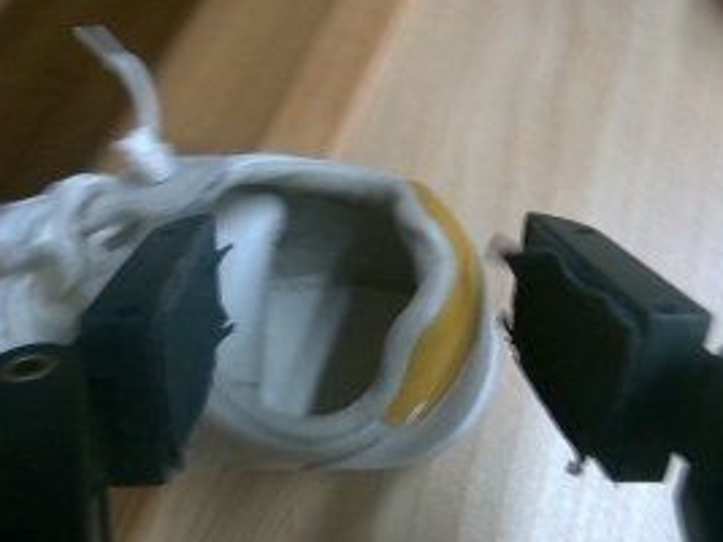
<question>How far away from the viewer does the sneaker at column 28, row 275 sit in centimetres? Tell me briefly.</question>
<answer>The sneaker at column 28, row 275 has a depth from the camera of 15.2 centimeters.</answer>
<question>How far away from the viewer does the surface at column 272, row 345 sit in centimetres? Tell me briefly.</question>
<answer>The surface at column 272, row 345 has a depth from the camera of 17.9 centimeters.</answer>
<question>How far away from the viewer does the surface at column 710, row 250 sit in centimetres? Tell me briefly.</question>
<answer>The surface at column 710, row 250 has a depth from the camera of 18.6 centimeters.</answer>
